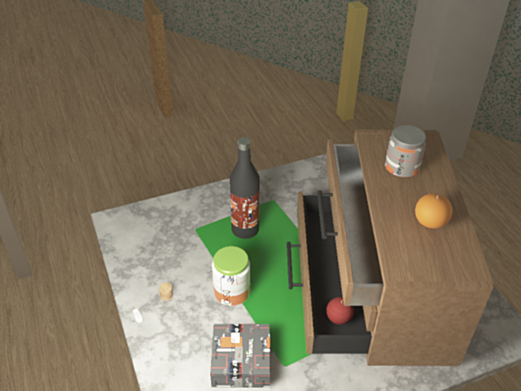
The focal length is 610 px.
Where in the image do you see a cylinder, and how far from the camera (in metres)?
(165, 292), 1.462 metres

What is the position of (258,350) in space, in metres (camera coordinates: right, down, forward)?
(-0.004, 0.335, 1.316)

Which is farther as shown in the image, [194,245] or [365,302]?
[194,245]

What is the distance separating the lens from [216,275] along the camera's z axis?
4.625ft

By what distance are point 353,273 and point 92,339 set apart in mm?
1608

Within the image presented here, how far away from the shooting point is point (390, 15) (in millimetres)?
3448

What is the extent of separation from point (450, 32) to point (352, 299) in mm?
1915

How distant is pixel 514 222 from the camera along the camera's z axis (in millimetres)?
3018

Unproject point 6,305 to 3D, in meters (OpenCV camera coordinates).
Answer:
(-1.096, 0.475, 2.623)

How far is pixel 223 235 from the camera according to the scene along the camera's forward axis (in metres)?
1.65

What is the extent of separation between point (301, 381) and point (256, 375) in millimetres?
112

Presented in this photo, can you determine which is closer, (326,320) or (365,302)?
(365,302)

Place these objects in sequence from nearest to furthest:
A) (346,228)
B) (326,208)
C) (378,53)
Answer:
(346,228), (326,208), (378,53)

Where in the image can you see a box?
(240, 356)

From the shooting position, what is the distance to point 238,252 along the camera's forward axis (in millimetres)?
1430

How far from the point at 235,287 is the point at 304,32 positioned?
272.9 centimetres

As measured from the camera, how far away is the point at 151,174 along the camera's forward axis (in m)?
3.26

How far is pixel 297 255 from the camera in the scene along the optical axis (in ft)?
5.23

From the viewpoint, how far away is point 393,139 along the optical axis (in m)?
1.36
